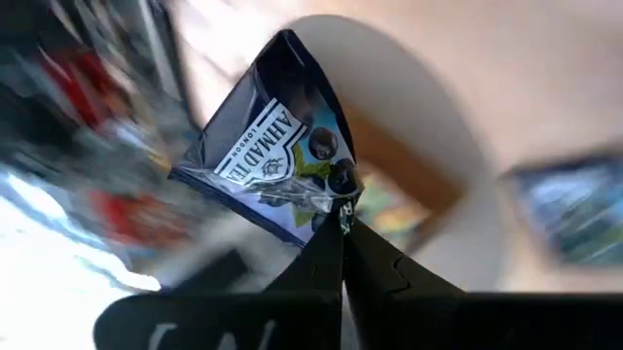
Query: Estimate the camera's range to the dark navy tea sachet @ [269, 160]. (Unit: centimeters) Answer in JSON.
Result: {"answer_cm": 10.5}
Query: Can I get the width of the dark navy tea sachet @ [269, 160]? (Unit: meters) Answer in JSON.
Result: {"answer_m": 0.054}
